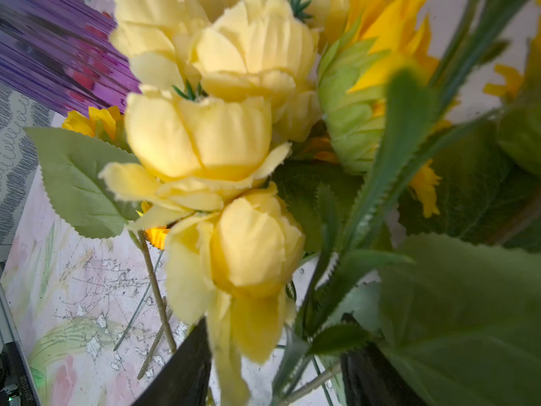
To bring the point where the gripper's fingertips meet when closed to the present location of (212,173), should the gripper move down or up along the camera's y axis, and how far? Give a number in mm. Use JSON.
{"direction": "up", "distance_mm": 57}

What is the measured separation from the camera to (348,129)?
8.3 cm

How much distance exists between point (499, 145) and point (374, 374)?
0.341 feet

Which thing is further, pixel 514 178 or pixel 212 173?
pixel 514 178

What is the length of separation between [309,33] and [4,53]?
0.710 feet

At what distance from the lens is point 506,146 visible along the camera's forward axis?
94 millimetres

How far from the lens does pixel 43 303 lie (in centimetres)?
35.2

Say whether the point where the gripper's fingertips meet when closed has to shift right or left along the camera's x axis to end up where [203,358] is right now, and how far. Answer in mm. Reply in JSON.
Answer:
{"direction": "left", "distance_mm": 25}

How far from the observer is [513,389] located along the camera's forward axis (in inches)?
2.63

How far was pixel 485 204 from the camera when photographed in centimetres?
10.1

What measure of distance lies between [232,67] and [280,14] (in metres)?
0.02

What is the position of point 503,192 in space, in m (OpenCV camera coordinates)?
(0.104, -0.004, 0.100)

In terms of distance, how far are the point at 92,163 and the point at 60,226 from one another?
0.911 ft

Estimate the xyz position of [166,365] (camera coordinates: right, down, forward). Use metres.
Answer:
(-0.032, 0.046, 0.070)

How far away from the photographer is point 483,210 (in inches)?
3.98

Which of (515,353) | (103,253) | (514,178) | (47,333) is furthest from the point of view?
(47,333)

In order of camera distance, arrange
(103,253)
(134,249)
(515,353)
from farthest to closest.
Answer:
(103,253) > (134,249) > (515,353)

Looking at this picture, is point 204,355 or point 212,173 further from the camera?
point 204,355

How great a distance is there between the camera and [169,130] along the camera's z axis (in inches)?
2.49

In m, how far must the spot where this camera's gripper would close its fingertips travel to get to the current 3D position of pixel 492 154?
0.12

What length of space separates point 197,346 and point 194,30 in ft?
0.34

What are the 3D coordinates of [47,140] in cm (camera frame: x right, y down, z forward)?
(-15.7, -4.1, 16.0)

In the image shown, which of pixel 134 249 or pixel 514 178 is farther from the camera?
pixel 134 249

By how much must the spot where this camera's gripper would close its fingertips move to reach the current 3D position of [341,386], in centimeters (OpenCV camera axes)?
(4.2, 5.5, 4.3)

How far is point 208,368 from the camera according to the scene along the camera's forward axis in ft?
0.30

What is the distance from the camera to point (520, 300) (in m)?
0.06

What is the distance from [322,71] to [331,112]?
0.53 inches
